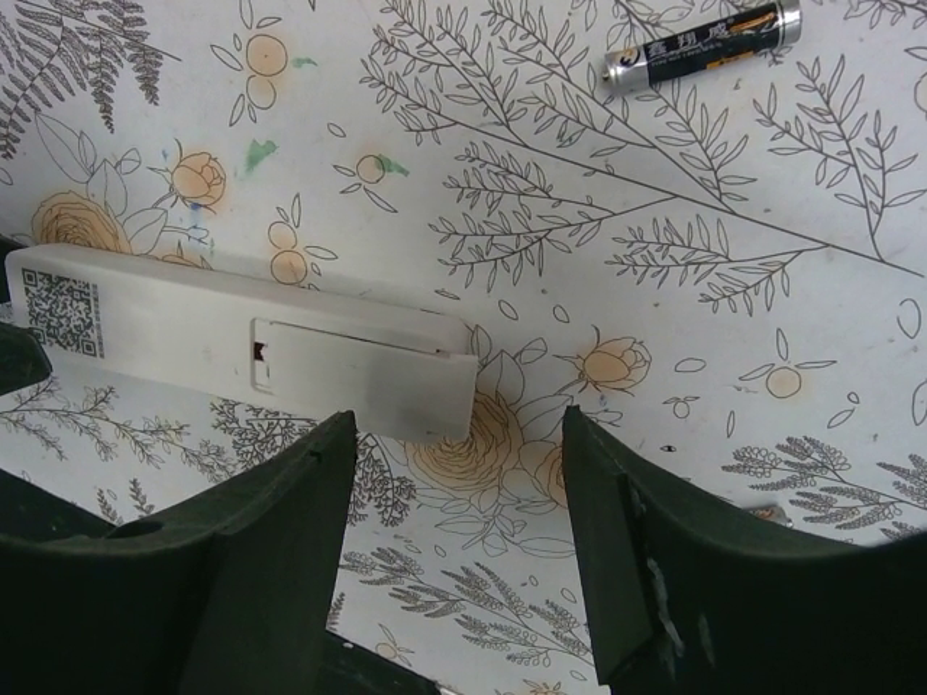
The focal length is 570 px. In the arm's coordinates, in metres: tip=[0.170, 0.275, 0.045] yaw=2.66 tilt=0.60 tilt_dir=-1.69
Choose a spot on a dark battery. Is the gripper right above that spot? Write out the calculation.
Dark battery: at (764, 28)
Spot straight below the gripper: (467, 411)
Gap right in the picture ≈ 0.064 m
Gap up in the picture ≈ 0.095 m
Picture right, in the arm's axes = (cos(yaw), sin(yaw)) = (cos(2.66), sin(2.66)) = (-0.886, 0.463)
Picture up, in the arm's axes = (-sin(yaw), cos(yaw)) = (-0.463, -0.886)
Move = gap right * picture right + gap up * picture up = 0.064 * (-0.886, 0.463) + 0.095 * (-0.463, -0.886) = (-0.101, -0.055) m
Goal = tip + move = (0.170, 0.275) + (-0.101, -0.055) = (0.069, 0.220) m
Distance to move = sqrt((-0.101)^2 + (-0.055)^2) = 0.115 m
Lined up (within 0.02 m)? 0.115 >= 0.02, so no
